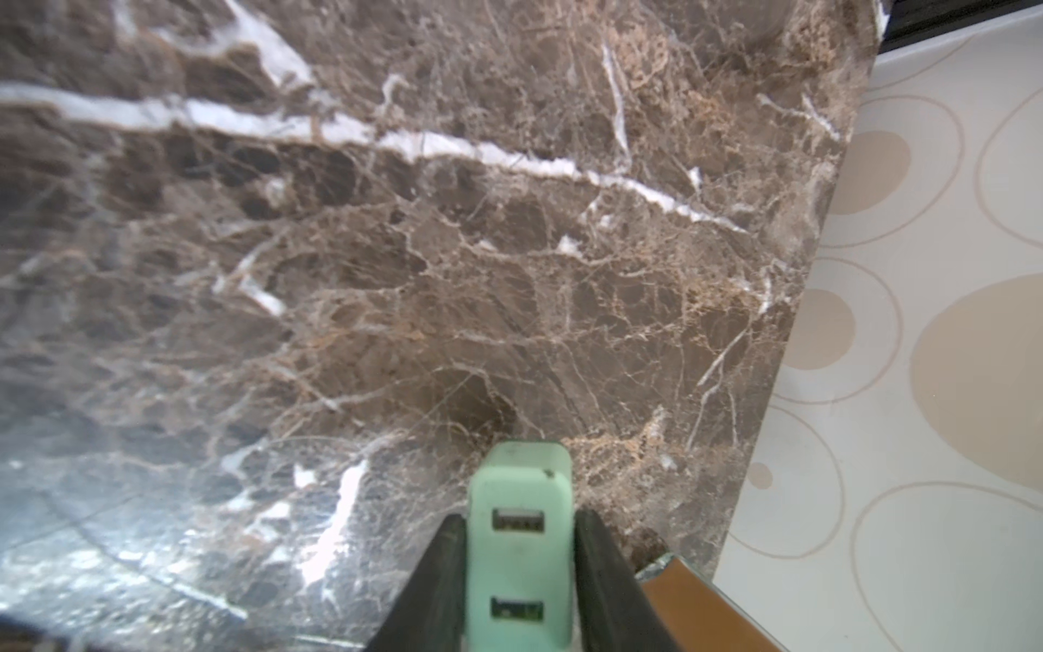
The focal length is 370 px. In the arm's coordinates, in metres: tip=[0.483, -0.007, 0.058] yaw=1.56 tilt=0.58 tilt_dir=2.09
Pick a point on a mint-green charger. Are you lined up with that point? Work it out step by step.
Mint-green charger: at (519, 481)
Going straight down, the gripper lands at: (522, 531)
Error right in the image ≈ -0.004 m
Error up in the image ≈ 0.018 m
Image right, in the arm's axes = (cos(yaw), sin(yaw)) = (cos(1.56), sin(1.56)) = (0.011, 1.000)
Image up, in the arm's axes = (-sin(yaw), cos(yaw)) = (-1.000, 0.011)
Move = error right × image right + error up × image up = -0.004 × (0.011, 1.000) + 0.018 × (-1.000, 0.011) = (-0.018, -0.004) m
Goal = tip + move = (0.483, -0.007) + (-0.018, -0.004) = (0.465, -0.011) m
Length of the move = √((-0.018)² + (-0.004)²) = 0.018 m
Lined up (within 0.02 m)? 0.018 < 0.02, so yes
